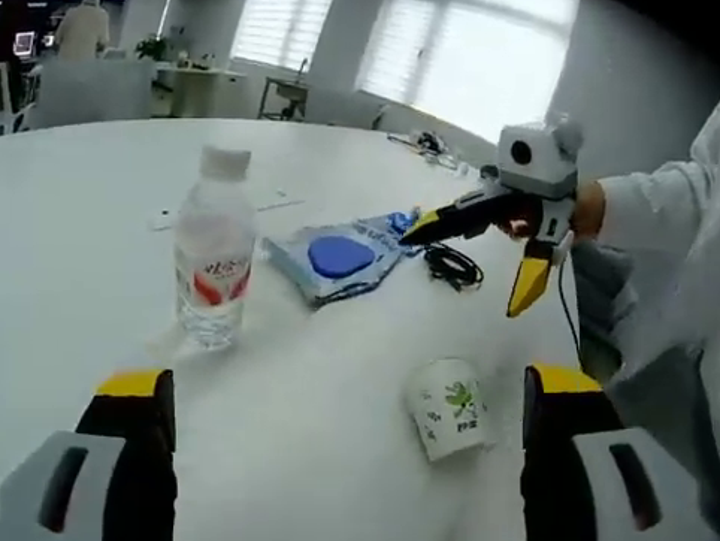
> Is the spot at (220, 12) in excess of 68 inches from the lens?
yep
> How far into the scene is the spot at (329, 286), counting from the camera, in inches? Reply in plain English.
From the viewpoint of this photo, the spot at (329, 286) is 14.6 inches away.
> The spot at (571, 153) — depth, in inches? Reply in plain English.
The depth of the spot at (571, 153) is 8.9 inches.
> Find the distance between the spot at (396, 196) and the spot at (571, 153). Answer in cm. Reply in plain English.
The distance of the spot at (396, 196) from the spot at (571, 153) is about 56.8 centimeters.
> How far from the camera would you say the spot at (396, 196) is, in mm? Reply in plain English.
The distance between the lens and the spot at (396, 196) is 777 millimeters.
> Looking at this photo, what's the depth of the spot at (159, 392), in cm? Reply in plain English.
The spot at (159, 392) is at a depth of 7.8 centimeters.
